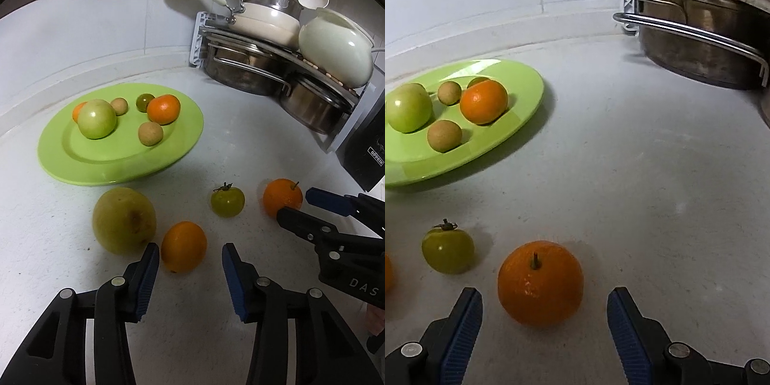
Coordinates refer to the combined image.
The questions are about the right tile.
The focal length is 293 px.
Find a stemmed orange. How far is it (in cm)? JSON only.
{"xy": [540, 283], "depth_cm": 11.9}
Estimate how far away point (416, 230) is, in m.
0.188
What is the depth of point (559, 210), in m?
0.185
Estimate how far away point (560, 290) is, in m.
0.119
